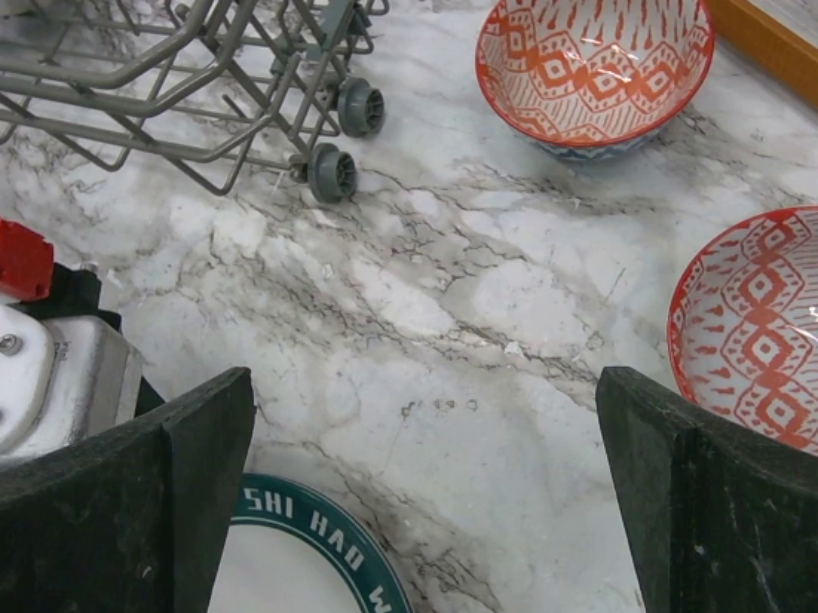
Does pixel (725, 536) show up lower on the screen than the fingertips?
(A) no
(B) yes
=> B
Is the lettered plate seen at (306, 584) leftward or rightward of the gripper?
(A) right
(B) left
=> B
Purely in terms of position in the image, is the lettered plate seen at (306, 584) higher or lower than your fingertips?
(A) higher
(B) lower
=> B
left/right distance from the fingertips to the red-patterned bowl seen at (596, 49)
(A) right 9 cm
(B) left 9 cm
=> A
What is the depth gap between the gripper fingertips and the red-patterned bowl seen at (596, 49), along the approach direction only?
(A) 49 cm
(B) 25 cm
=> B
